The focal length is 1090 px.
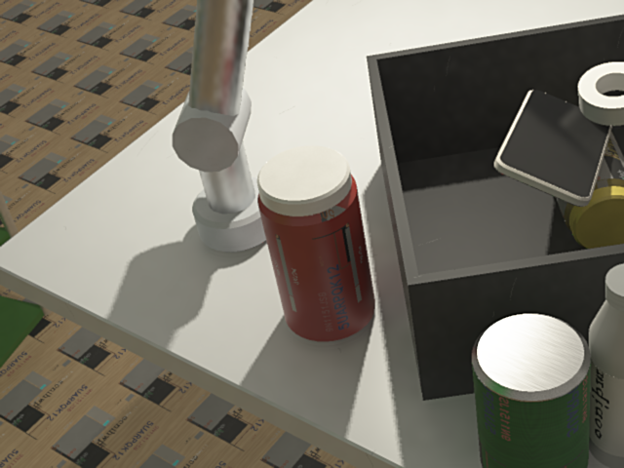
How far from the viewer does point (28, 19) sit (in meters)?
2.830

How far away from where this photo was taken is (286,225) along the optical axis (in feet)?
2.596

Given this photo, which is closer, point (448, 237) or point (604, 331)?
point (604, 331)

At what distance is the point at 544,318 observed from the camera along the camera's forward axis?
0.707 metres

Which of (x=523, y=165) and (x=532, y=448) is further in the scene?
(x=523, y=165)

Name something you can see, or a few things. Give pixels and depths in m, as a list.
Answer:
- can [532, 394]: 0.663 m
- phone [554, 148]: 0.854 m

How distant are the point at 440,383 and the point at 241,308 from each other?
0.654 ft

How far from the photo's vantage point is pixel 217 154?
2.976 ft

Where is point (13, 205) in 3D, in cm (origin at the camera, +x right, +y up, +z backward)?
(-60.8, 5.9, -221.3)

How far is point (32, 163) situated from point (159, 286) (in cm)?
145.1

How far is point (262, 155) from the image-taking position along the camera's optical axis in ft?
3.547

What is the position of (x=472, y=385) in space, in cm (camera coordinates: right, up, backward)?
(11.9, -11.2, -80.5)

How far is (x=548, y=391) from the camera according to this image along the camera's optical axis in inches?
26.06

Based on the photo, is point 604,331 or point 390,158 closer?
point 604,331

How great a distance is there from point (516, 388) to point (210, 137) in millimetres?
356

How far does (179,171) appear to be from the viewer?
108.2 cm

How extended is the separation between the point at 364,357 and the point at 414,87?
266 mm

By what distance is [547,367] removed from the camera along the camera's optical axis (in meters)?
0.675
